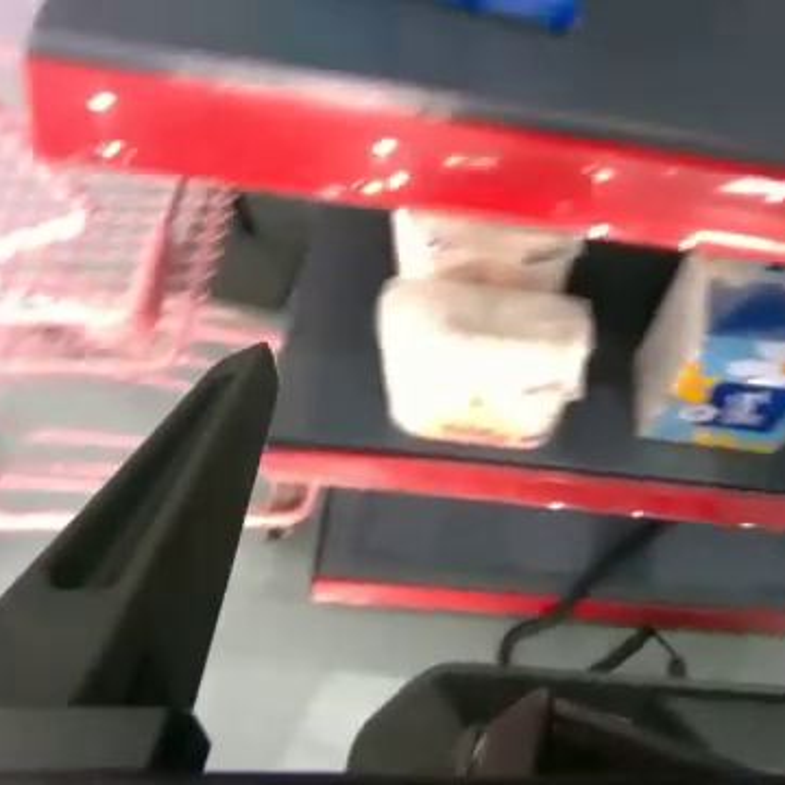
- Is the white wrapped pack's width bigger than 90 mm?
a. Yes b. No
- a
